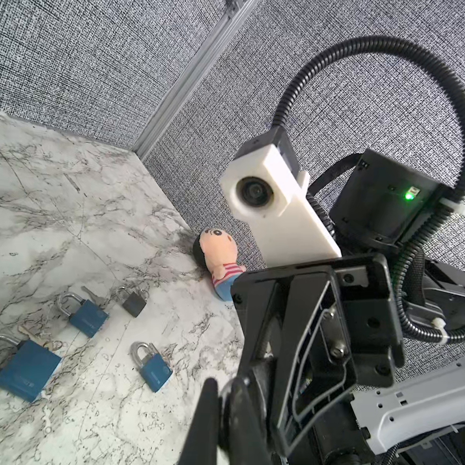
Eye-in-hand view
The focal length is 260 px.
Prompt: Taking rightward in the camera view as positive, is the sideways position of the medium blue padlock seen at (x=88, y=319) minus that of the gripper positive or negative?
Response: negative

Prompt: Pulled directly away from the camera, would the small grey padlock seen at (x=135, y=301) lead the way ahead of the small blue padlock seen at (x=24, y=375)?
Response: yes

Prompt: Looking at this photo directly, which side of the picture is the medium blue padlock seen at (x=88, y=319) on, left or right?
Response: left

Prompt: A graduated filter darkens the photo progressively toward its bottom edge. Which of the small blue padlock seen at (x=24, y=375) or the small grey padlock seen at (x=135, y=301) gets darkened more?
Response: the small blue padlock

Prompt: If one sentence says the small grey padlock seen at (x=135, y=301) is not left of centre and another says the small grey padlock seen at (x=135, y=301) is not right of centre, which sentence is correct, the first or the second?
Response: the second

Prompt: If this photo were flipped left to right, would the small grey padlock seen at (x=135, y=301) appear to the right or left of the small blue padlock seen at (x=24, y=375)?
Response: left

